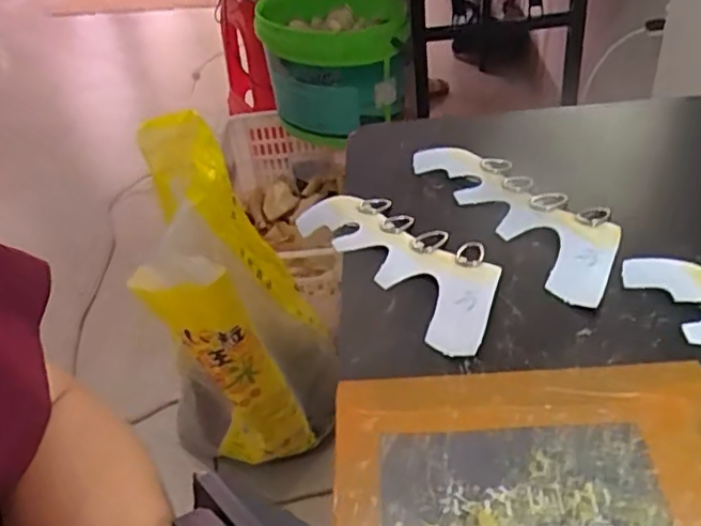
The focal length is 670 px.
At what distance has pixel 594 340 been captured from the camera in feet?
1.416

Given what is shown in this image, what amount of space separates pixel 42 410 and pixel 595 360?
1.038 ft

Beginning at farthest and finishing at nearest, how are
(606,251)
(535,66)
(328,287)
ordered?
(535,66)
(328,287)
(606,251)

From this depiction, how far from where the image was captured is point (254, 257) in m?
1.049

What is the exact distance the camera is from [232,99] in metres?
2.300

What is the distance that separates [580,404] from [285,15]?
1.542 m

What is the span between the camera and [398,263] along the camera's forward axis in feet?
1.670

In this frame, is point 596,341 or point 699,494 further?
point 596,341

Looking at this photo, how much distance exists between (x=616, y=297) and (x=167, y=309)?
57.6cm

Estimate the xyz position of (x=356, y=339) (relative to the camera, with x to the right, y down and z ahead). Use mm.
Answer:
(4, 51, 451)

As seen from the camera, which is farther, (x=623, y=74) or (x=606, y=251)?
(x=623, y=74)

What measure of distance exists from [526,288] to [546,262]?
0.120 feet

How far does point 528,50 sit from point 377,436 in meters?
2.022

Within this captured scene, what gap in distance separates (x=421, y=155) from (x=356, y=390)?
10.63 inches

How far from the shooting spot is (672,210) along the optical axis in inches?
36.21

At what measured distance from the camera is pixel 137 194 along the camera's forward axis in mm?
2132

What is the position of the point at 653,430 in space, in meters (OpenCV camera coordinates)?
(0.169, 0.093, 0.372)

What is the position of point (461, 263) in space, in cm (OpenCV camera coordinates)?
(8.3, 0.0, 49.9)

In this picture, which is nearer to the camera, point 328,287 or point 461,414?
point 461,414

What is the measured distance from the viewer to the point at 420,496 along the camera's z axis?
1.160 ft

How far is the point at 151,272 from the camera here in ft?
2.779

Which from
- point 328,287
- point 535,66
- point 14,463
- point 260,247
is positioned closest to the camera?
point 14,463

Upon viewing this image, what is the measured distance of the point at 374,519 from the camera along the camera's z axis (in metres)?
0.347
